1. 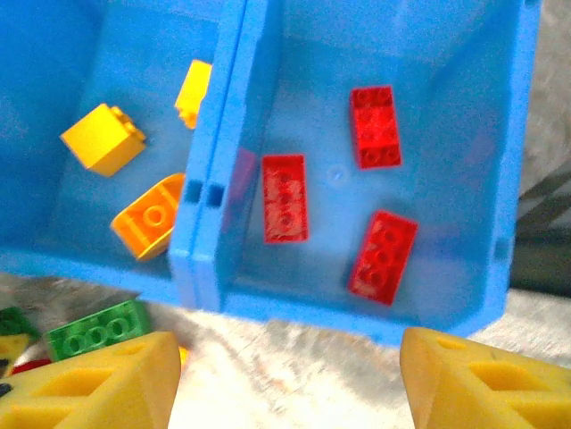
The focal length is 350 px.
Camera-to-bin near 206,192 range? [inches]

Around 6.6 inches

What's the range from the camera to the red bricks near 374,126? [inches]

Around 10.4 inches

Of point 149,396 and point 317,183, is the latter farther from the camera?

Yes

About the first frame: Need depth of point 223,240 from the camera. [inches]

Around 7.0 inches

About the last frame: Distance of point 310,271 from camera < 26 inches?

Yes

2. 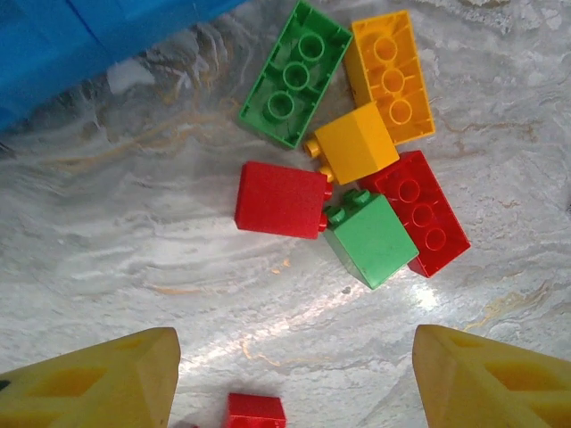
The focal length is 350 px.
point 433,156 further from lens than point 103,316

Yes

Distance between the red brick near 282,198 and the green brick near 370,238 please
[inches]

Around 1.9 inches

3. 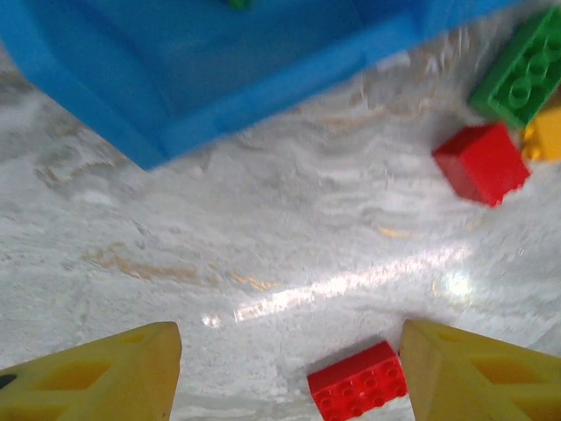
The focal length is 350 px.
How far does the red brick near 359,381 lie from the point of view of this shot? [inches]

Around 9.1 inches

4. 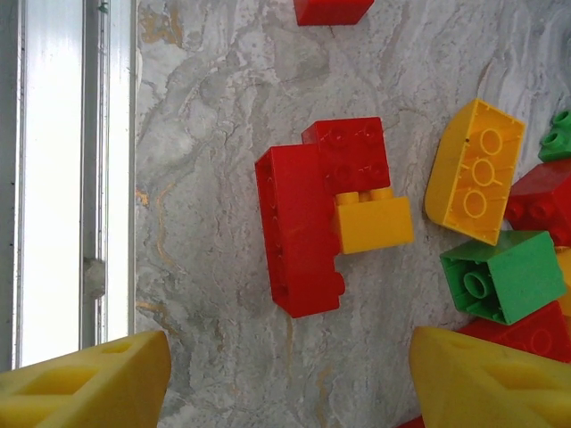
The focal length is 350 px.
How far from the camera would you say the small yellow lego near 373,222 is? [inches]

Around 5.4 inches

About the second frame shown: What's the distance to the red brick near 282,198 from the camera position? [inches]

Around 6.4 inches

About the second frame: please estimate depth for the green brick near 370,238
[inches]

Around 6.8 inches

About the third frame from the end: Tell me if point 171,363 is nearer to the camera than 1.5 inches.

No

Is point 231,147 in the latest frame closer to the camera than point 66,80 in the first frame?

Yes

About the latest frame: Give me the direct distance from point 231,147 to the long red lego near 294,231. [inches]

Around 2.1 inches

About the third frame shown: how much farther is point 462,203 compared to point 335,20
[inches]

Around 1.3 inches

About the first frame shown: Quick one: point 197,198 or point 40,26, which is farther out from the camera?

Point 40,26

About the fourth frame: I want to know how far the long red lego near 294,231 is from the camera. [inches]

Around 5.1 inches

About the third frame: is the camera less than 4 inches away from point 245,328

No

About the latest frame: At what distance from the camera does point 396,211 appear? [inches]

Around 5.5 inches

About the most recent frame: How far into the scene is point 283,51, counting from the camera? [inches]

Around 6.4 inches

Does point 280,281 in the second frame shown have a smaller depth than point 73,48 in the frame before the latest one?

No

